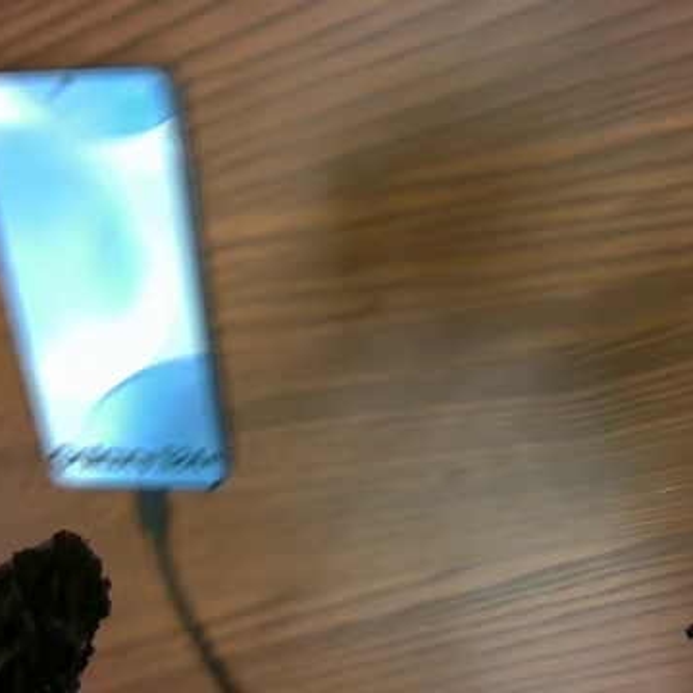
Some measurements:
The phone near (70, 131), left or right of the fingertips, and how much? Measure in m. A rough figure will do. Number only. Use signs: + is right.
-0.12
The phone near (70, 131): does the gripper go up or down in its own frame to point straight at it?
up
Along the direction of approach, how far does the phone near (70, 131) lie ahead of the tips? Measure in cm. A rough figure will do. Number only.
15
